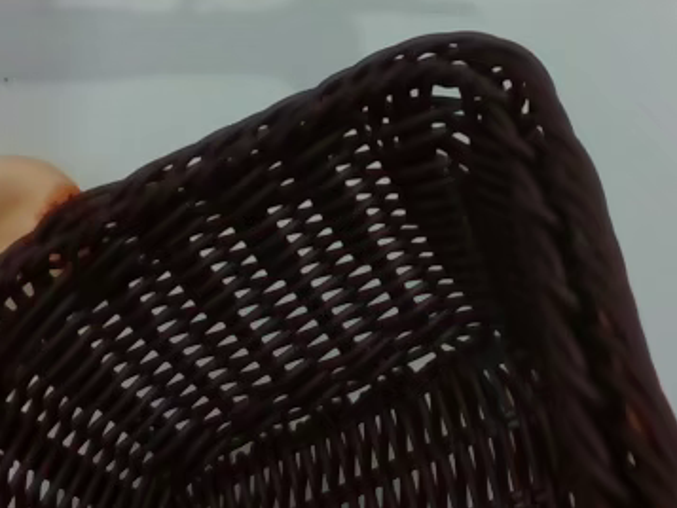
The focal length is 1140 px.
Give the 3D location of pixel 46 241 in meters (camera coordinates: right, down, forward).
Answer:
(-0.080, -0.004, 0.323)

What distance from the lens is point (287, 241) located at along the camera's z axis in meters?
0.35

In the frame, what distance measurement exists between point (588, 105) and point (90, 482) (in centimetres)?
29.3

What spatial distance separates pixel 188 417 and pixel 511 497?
0.10m

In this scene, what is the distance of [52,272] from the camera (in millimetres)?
329

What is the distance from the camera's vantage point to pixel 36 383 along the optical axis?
0.34 meters

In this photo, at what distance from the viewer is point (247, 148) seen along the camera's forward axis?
12.85 inches

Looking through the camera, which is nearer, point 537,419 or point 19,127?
point 537,419

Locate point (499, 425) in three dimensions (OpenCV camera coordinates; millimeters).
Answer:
(52, 55, 373)

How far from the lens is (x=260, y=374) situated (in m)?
0.38

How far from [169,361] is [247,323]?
0.03 meters

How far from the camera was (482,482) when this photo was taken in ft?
1.19

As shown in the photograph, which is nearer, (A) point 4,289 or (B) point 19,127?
(A) point 4,289

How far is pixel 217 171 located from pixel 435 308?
97 millimetres

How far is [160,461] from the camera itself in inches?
14.74

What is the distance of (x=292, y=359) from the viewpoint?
37.8cm

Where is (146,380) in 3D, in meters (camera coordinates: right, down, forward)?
(-0.059, 0.038, 0.359)

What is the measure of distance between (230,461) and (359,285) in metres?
0.07

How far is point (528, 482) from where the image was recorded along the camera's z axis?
0.36 metres

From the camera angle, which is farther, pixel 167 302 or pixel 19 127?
pixel 19 127

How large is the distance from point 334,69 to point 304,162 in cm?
21.8
